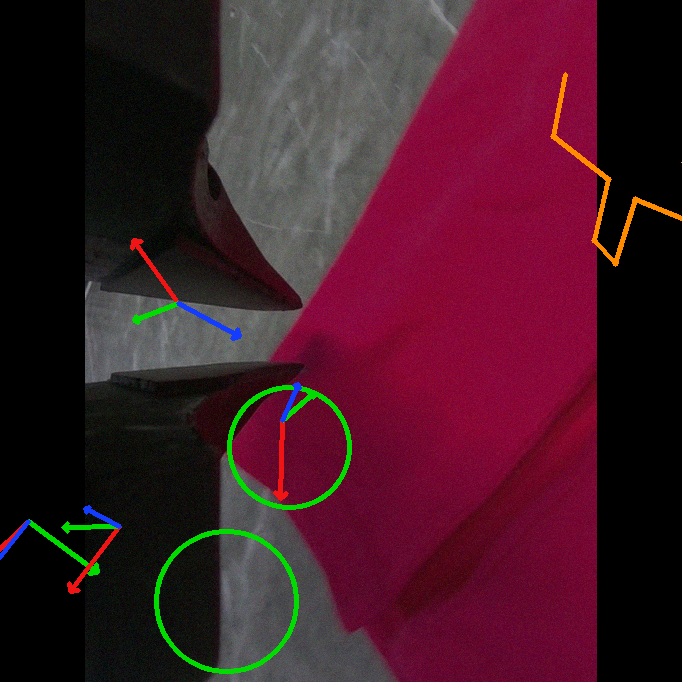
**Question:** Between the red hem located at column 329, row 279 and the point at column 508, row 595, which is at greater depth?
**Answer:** The red hem located at column 329, row 279

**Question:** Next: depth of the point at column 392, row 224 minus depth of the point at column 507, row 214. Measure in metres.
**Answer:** ~0.03 m

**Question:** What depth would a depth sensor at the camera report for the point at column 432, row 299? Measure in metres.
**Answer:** ~0.14 m

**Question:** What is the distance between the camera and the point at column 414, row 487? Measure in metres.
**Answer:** ~0.14 m

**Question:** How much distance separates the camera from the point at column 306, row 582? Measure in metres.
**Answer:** ~0.16 m

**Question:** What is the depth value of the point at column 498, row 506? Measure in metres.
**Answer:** ~0.12 m

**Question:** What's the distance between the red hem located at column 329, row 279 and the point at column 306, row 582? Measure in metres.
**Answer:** ~0.12 m

